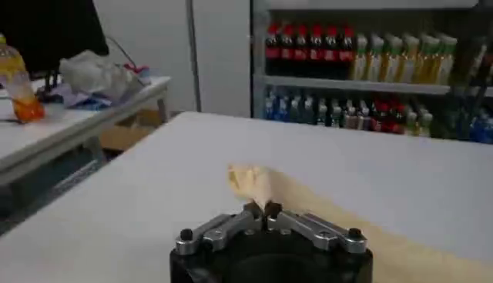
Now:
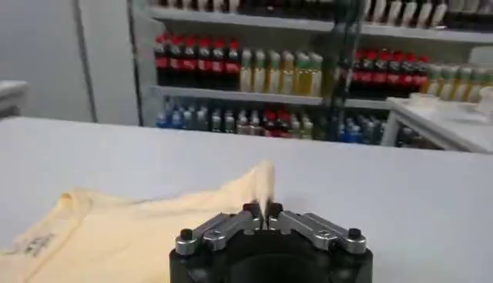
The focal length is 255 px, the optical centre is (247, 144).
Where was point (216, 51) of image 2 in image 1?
[328, 40]
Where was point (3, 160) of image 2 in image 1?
[202, 152]
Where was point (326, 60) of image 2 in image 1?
[461, 42]
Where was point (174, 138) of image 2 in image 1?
[327, 136]
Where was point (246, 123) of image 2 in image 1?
[354, 113]
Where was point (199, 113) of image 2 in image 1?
[305, 102]
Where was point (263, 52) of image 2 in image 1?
[380, 37]
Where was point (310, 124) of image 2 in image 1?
[430, 116]
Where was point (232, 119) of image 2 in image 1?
[339, 109]
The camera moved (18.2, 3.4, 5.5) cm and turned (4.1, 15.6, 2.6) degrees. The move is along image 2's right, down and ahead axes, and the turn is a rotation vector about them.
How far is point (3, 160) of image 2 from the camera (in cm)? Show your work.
In image 1: (202, 152)
Lens distortion: small
With the camera's turn undone = (202, 152) rotated by (-4.1, -15.6, -2.6) degrees = (125, 176)
Shift in x = 125 − 3 = 122 px
Pixels from centre = 125 − 247 = -122 px
Depth = (focal length × move right − pixels from centre × move ahead) / shift = (255 × 18.2 − (-122) × 5.5) / 122 = (4641 − (-671)) / 122 = 5312 / 122 = 43.5 cm
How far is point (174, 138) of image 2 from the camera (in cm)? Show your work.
In image 1: (327, 136)
Lens distortion: small
With the camera's turn undone = (327, 136) rotated by (-4.1, -15.6, -2.6) degrees = (255, 152)
Shift in x = 255 − 174 = 81 px
Pixels from centre = 255 − 247 = 8 px
Depth = (focal length × move right − pixels from centre × move ahead) / shift = (255 × 18.2 − 8 × 5.5) / 81 = (4641 − 44) / 81 = 4597 / 81 = 56.8 cm
